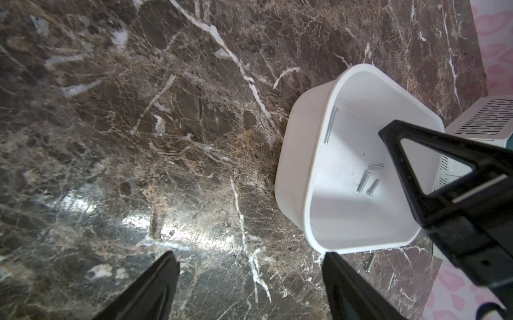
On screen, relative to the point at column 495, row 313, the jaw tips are higher.
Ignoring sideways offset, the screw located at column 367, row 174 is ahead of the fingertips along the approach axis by 17 centimeters.
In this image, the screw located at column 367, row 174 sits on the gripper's right.
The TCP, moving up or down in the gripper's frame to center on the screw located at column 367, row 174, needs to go 5 centimeters down.
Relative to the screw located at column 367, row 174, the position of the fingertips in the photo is lower.
